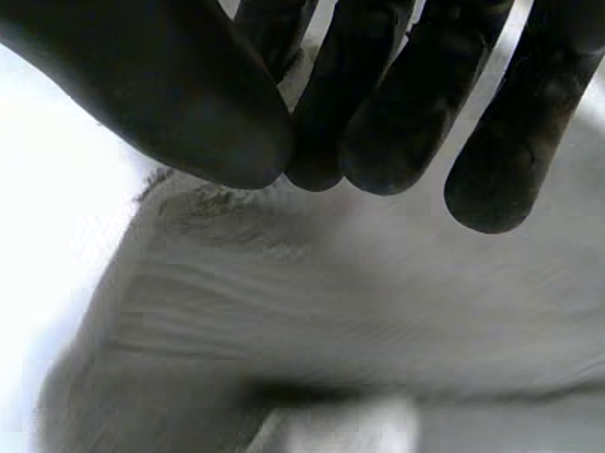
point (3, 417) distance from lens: 19.3 centimetres
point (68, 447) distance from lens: 19.0 centimetres
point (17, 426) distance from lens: 19.3 centimetres
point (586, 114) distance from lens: 58.7 centimetres
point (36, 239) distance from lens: 23.5 centimetres
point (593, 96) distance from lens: 63.7 centimetres
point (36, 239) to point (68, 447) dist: 8.6 centimetres
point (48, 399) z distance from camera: 20.1 centimetres
